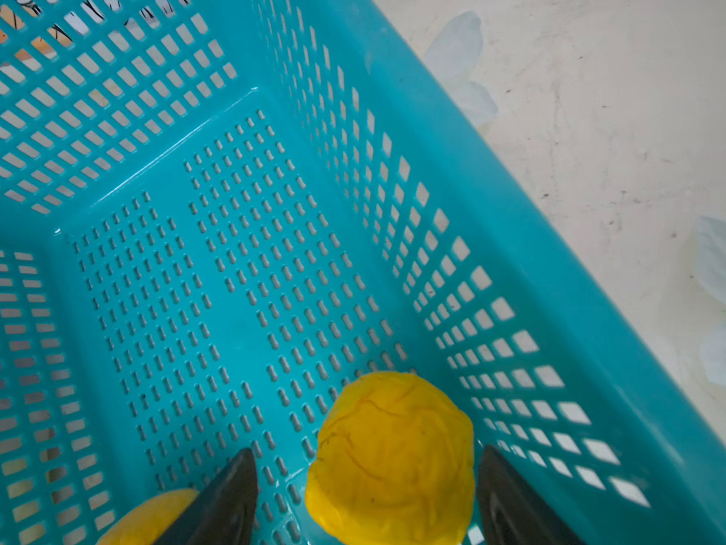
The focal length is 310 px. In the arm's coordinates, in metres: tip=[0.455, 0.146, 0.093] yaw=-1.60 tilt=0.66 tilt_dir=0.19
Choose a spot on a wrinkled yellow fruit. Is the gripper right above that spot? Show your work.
Wrinkled yellow fruit: at (391, 480)
Going straight down, the gripper lands at: (370, 450)
Offset right in the picture ≈ 0.007 m
Offset up in the picture ≈ -0.008 m
Picture right, in the arm's axes = (cos(yaw), sin(yaw)) = (cos(-1.60), sin(-1.60)) = (-0.029, -1.000)
Picture up, in the arm's axes = (-sin(yaw), cos(yaw)) = (1.000, -0.029)
Move = offset right · picture right + offset up · picture up = 0.007 · (-0.029, -1.000) + (-0.008) · (1.000, -0.029) = (-0.008, -0.007) m
New position = tip + move = (0.455, 0.146) + (-0.008, -0.007) = (0.447, 0.139) m
Distance to move = √((-0.008)² + (-0.007)²) = 0.011 m
Lined up (within 0.02 m)? 0.011 < 0.02, so yes
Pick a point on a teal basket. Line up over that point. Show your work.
Teal basket: at (236, 221)
Going straight down, the gripper lands at: (370, 450)
Offset right in the picture ≈ -0.100 m
Offset up in the picture ≈ 0.112 m
Picture right, in the arm's axes = (cos(yaw), sin(yaw)) = (cos(-1.60), sin(-1.60)) = (-0.029, -1.000)
Picture up, in the arm's axes = (-sin(yaw), cos(yaw)) = (1.000, -0.029)
Move = offset right · picture right + offset up · picture up = -0.100 · (-0.029, -1.000) + 0.112 · (1.000, -0.029) = (0.115, 0.097) m
New position = tip + move = (0.455, 0.146) + (0.115, 0.097) = (0.570, 0.243) m
Distance to move = √(0.115² + 0.097²) = 0.150 m
Lined up before the move (within 0.02 m)? 0.150 ≥ 0.02, so no
